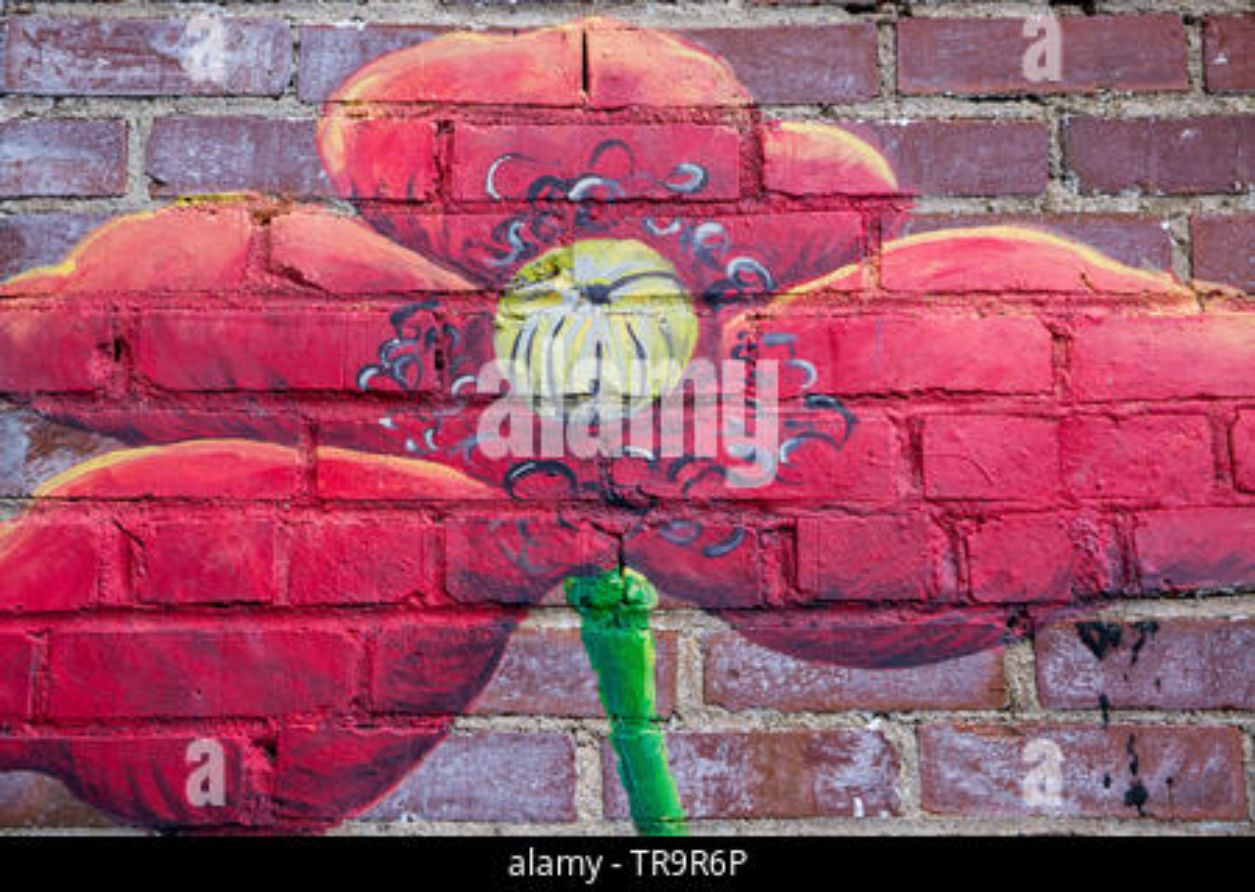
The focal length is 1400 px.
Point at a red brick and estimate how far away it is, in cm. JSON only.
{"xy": [199, 673], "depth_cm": 93.6}
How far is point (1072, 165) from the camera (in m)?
0.97
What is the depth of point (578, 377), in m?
0.96
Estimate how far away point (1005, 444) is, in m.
0.95
